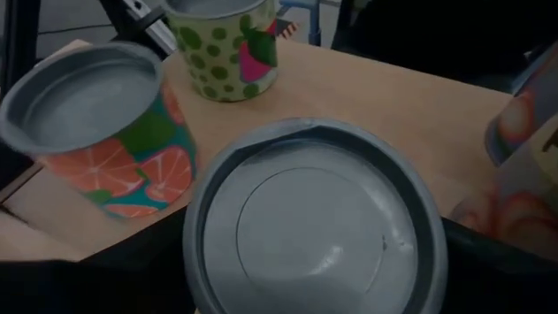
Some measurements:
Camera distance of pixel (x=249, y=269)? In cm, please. roughly 7.5 cm
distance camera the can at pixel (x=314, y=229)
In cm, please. roughly 7.7 cm
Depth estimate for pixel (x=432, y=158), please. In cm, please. roughly 15.5 cm
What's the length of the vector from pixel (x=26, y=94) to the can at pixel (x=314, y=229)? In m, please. roughly 0.130 m
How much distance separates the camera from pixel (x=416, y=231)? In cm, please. roughly 7.5 cm
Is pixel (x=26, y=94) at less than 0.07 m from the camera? no
